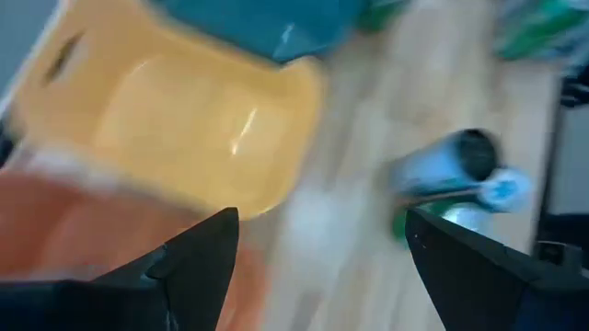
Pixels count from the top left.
Q1. What's the camera depth reading for the spot at column 505, row 178 in cm?
A1. 30.8 centimetres

Q2. What's the camera depth reading for the spot at column 500, row 106 in cm?
A2. 47.3 centimetres

Q3. What's the camera depth reading for the spot at column 376, row 170 in cm?
A3. 42.9 centimetres

Q4. What's the camera depth reading for the spot at column 48, row 111 in cm?
A4. 30.2 centimetres

Q5. What's the camera depth reading for the spot at column 306, row 309 in cm?
A5. 38.6 centimetres

Q6. What's the camera depth reading for the spot at column 467, row 239 in cm?
A6. 7.8 centimetres

Q7. Length of the straight line joining the spot at column 376, row 170 and the spot at column 48, row 111 in cm?
A7. 39.6 centimetres

